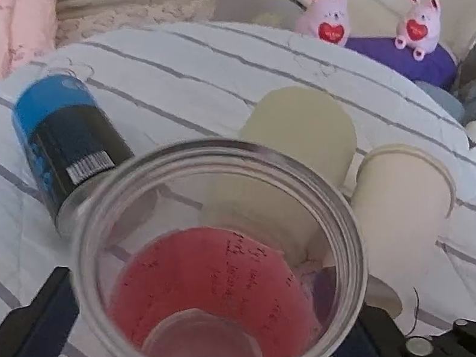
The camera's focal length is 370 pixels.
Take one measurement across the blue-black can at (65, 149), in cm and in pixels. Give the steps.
Real span ≈ 5.6 cm
Opposite edges: (33, 172), (109, 121)
Span in pixels = √((109 − 33)² + (172 − 121)²) = 92 px
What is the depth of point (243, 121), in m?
0.313
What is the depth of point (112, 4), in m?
1.805
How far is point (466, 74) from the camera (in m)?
0.758
